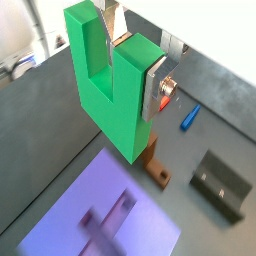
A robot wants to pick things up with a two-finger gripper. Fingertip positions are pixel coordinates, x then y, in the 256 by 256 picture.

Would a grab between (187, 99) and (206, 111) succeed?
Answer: No

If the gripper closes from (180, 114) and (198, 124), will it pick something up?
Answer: Yes

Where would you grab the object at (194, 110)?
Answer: [[184, 113], [196, 122]]

